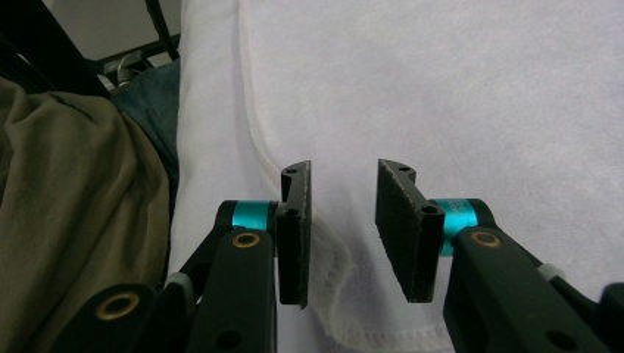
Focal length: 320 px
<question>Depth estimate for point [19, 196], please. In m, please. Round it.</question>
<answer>Depth: 0.21 m.</answer>
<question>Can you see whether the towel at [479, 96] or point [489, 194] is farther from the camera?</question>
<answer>Looks like the towel at [479, 96].</answer>
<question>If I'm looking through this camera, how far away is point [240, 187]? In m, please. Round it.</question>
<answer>Point [240, 187] sits about 0.15 m away.</answer>
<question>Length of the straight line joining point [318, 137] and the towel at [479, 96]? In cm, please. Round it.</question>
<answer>About 7 cm.</answer>
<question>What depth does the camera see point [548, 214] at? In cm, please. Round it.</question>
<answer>11 cm or so.</answer>
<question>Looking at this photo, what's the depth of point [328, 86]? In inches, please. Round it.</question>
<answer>I'd estimate 7 in.</answer>
